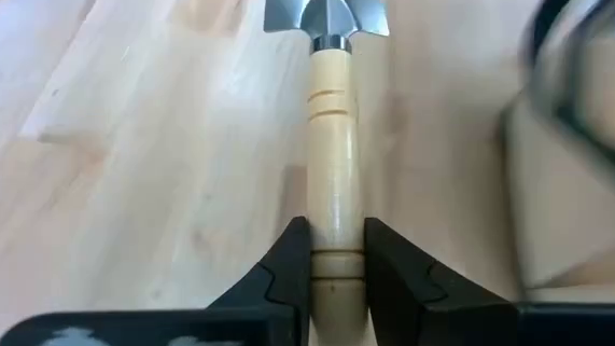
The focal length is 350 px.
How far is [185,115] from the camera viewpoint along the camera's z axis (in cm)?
18.1

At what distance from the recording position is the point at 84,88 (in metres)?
0.179

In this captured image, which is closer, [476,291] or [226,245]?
[476,291]

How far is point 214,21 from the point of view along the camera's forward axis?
0.209 meters

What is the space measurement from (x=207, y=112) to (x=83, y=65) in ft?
0.233

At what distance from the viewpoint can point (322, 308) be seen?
0.288 ft

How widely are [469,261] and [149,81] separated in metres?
0.188

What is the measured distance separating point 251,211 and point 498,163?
0.140 metres

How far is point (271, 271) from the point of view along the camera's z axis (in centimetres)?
7.1

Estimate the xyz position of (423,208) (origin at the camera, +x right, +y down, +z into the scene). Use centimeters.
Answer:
(5.9, 1.8, 17.8)

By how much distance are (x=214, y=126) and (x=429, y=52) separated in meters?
0.143

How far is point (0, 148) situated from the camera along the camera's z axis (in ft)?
0.525

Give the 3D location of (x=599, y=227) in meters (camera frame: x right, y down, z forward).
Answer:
(0.105, 0.020, 0.124)

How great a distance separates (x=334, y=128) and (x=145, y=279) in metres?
0.105

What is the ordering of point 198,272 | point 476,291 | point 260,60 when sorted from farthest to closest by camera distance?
point 260,60, point 198,272, point 476,291

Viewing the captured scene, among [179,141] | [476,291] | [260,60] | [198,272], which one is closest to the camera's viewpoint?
[476,291]

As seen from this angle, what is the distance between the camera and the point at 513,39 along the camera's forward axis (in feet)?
0.791

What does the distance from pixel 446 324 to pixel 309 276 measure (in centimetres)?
3.0

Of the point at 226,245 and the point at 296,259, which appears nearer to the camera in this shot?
the point at 296,259

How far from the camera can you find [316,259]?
0.092 meters

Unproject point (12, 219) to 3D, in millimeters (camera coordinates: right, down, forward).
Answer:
(-126, 20, 148)

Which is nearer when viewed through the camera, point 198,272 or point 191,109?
point 198,272

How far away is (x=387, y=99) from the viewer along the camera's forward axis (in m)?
0.204
